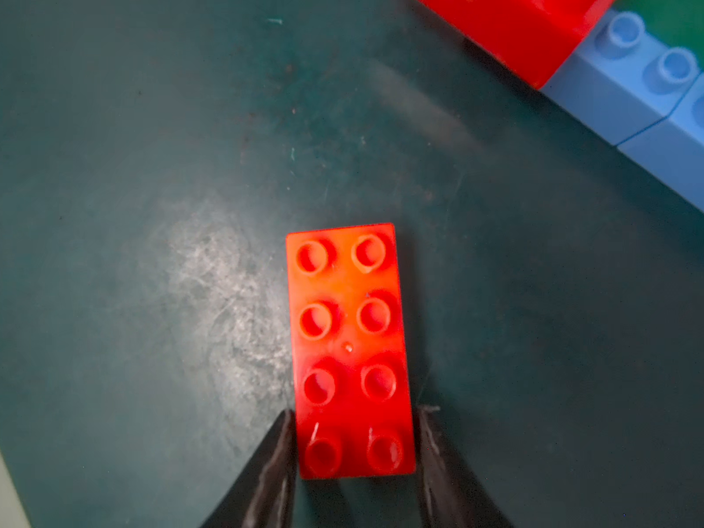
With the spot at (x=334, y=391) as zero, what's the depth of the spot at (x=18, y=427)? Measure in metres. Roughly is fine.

0.02 m

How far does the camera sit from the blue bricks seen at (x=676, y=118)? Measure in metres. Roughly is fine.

0.09 m

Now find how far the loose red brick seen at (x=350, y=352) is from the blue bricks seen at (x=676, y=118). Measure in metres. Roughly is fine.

0.11 m

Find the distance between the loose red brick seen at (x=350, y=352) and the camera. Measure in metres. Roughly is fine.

0.09 m

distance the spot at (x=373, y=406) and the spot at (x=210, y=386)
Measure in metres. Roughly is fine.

0.06 m

